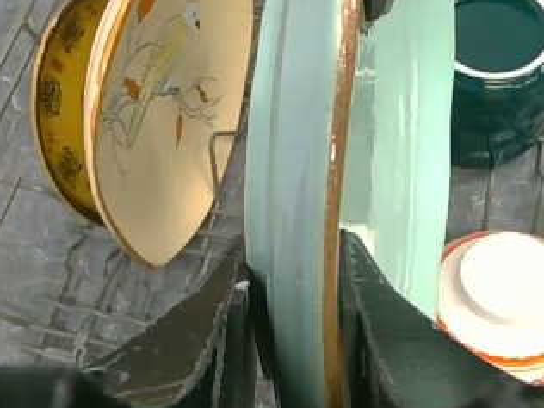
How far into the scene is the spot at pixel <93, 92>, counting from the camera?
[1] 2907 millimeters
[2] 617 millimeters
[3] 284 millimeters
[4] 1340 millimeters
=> [3]
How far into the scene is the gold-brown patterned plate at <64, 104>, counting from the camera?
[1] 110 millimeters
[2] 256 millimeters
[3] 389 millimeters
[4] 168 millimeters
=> [3]
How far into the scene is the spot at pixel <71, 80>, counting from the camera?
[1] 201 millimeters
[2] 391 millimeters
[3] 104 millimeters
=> [2]
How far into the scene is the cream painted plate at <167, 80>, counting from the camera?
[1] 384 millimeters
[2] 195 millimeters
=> [1]
